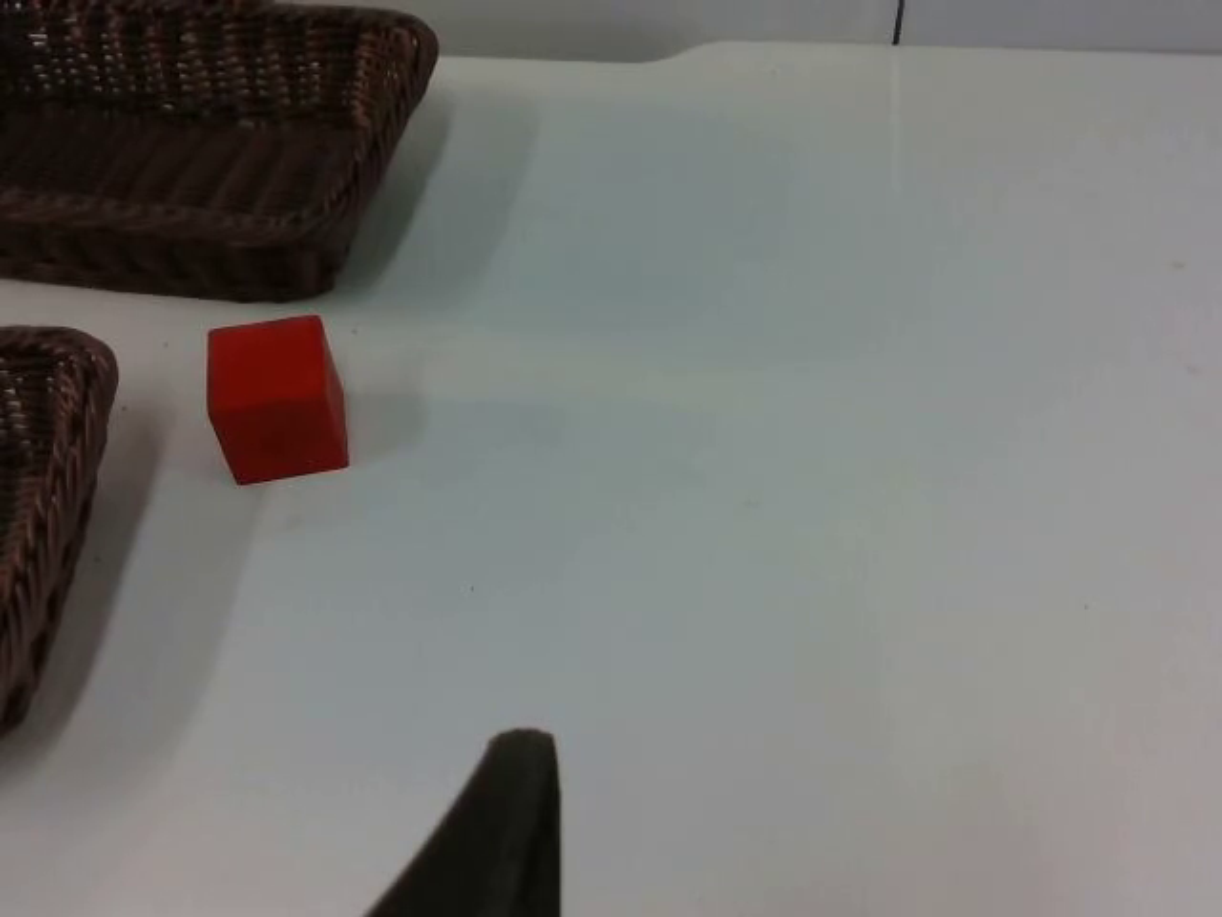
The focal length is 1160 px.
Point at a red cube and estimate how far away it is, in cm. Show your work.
Location: (277, 396)
Edges: (263, 323), (287, 478)
Apparent size = sqrt((287 - 263)^2 + (478 - 323)^2) = 157 px
Real size ≈ 6.6 cm
Distance = focal length * real size / apparent size = 1160 * 6.6 / 157 = 48.8 cm
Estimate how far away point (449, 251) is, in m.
0.608
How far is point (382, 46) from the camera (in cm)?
62.9
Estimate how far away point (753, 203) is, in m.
0.626
